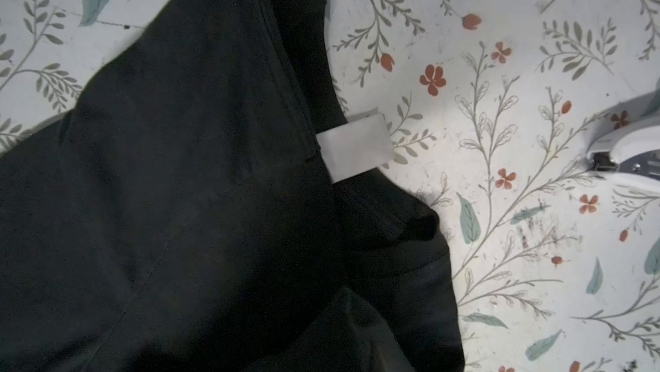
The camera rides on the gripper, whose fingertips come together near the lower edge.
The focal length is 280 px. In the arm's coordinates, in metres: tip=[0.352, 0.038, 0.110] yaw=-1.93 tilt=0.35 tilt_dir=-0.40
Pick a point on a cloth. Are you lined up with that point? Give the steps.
Cloth: at (149, 195)
Going straight down, the gripper lands at: (359, 260)
Gap right in the picture ≈ -0.121 m
Gap up in the picture ≈ 0.045 m
Picture right, in the arm's axes = (cos(yaw), sin(yaw)) = (cos(-1.93), sin(-1.93)) = (-0.352, -0.936)
Picture up, in the arm's axes = (-sin(yaw), cos(yaw)) = (0.936, -0.352)
Move = gap right × picture right + gap up × picture up = -0.121 × (-0.352, -0.936) + 0.045 × (0.936, -0.352) = (0.085, 0.097) m
Goal = tip + move = (0.352, 0.038) + (0.085, 0.097) = (0.437, 0.135) m
Distance to move = √(0.085² + 0.097²) = 0.129 m
Lined up (within 0.02 m)? 0.129 ≥ 0.02, so no
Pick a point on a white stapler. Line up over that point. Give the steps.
White stapler: at (624, 159)
Going straight down, the gripper lands at: (359, 260)
Gap right in the picture ≈ 0.159 m
Gap up in the picture ≈ 0.065 m
Picture right, in the arm's axes = (cos(yaw), sin(yaw)) = (cos(-1.93), sin(-1.93)) = (-0.352, -0.936)
Picture up, in the arm's axes = (-sin(yaw), cos(yaw)) = (0.936, -0.352)
Move = gap right × picture right + gap up × picture up = 0.159 × (-0.352, -0.936) + 0.065 × (0.936, -0.352) = (0.005, -0.172) m
Goal = tip + move = (0.352, 0.038) + (0.005, -0.172) = (0.357, -0.134) m
Distance to move = √(0.005² + (-0.172)²) = 0.172 m
Lined up to begin with (within 0.02 m)? 0.172 ≥ 0.02, so no
